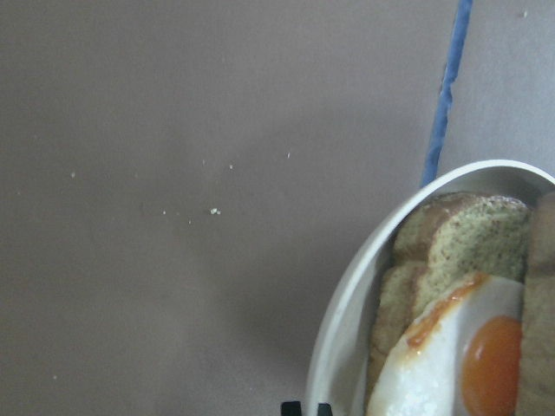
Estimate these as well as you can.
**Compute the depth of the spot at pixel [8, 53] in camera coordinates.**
The camera is 7.0 in from the spot at pixel [8, 53].

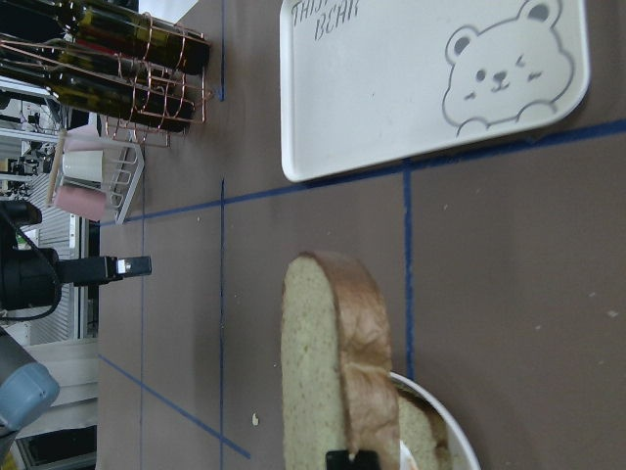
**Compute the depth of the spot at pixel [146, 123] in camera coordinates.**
The camera is 33.9 in from the spot at pixel [146, 123].

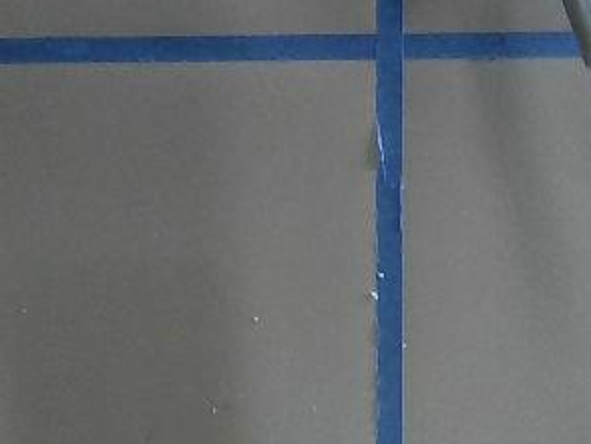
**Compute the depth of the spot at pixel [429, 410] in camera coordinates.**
The camera is 14.0 in from the spot at pixel [429, 410].

